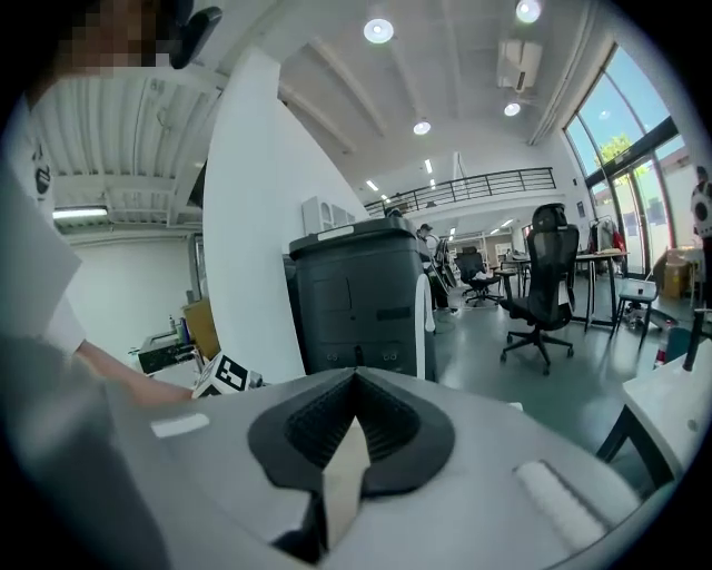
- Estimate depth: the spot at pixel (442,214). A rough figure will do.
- I'd estimate 482 centimeters.
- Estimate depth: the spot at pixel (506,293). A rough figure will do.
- I'd estimate 107 centimeters.
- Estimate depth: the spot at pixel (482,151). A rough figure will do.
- I'd estimate 359 centimeters.
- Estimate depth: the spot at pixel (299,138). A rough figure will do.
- I'd estimate 192 centimeters.
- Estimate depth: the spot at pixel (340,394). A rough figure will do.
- I'd estimate 9 centimeters.
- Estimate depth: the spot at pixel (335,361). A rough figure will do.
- I'd estimate 62 centimeters.
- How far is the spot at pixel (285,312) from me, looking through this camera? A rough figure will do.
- About 60 centimeters from the camera.
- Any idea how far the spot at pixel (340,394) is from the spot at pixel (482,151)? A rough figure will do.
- I get 668 centimeters.
